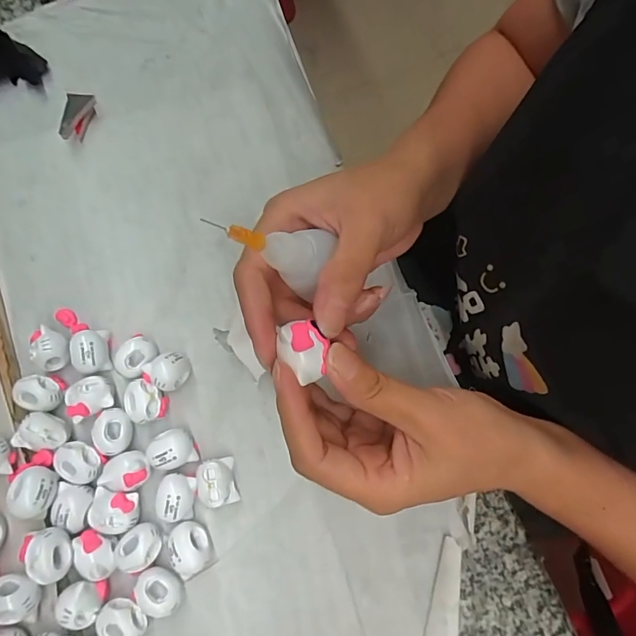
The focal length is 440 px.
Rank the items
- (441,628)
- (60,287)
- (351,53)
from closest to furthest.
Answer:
(441,628) < (60,287) < (351,53)

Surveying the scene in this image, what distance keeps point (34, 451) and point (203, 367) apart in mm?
100

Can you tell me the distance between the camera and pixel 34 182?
300mm

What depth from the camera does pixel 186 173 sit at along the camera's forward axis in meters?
0.302

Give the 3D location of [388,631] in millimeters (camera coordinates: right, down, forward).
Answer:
(38, 166, 235)

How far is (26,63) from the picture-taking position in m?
0.313

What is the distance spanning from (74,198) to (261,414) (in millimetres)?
191

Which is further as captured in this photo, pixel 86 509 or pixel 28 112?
pixel 28 112

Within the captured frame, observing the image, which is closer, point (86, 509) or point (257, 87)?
point (86, 509)

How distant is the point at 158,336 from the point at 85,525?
0.109 meters

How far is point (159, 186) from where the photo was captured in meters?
0.301

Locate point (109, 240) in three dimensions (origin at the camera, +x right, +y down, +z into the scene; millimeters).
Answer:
(-136, -51, 291)

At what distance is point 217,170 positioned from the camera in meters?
0.302

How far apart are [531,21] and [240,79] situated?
0.674 ft

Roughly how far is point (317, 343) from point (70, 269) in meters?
0.198

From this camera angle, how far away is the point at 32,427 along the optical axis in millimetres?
243

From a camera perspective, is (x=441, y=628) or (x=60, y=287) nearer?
(x=441, y=628)

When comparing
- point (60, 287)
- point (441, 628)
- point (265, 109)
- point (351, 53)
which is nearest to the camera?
point (441, 628)

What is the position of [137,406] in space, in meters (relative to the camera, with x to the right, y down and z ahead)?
(-0.101, 0.050, 0.249)

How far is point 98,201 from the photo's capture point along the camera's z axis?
297 millimetres

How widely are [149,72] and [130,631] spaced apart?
35.5cm

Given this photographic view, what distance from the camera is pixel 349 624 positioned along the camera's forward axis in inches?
9.31

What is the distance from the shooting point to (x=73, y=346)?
0.257 m
